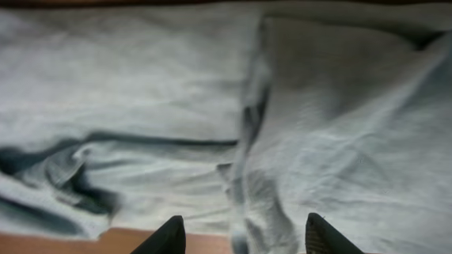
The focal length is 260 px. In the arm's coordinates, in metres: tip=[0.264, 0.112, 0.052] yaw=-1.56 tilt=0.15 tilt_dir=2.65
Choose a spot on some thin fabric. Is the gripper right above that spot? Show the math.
Thin fabric: pixel (240, 115)
Spot straight below the gripper: (251, 155)
Error right in the picture: about -0.007 m
Error up in the picture: about 0.016 m
Picture right, in the arm's axes = (cos(yaw), sin(yaw)) = (cos(-1.56), sin(-1.56)) = (0.011, -1.000)
Picture up, in the arm's axes = (-sin(yaw), cos(yaw)) = (1.000, 0.011)
Move = error right * picture right + error up * picture up = -0.007 * (0.011, -1.000) + 0.016 * (1.000, 0.011) = (0.016, 0.007) m
New position = tip + move = (0.264, 0.112) + (0.016, 0.007) = (0.280, 0.119) m
Distance to move = sqrt(0.016^2 + 0.007^2) = 0.017 m
Lined up (within 0.02 m)? 0.017 < 0.02, so yes
